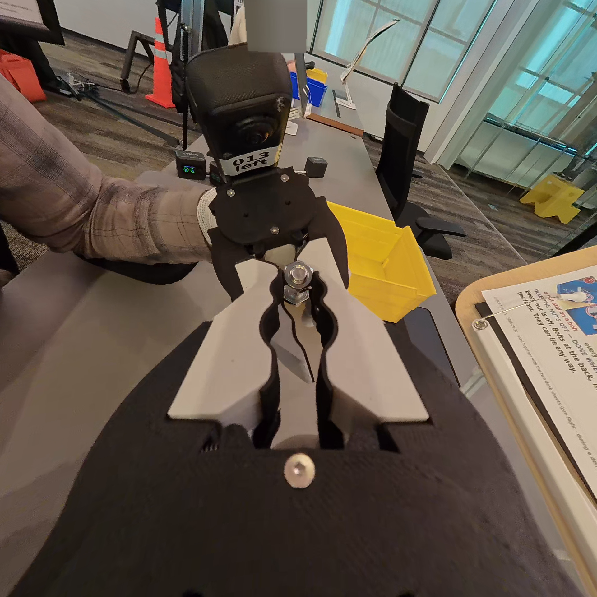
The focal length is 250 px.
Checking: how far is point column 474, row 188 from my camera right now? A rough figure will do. 411 cm.
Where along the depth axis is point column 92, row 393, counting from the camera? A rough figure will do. 28 cm.
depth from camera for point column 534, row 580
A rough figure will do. 4 cm.
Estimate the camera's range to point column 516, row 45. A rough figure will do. 343 cm.
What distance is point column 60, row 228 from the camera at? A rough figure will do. 31 cm.
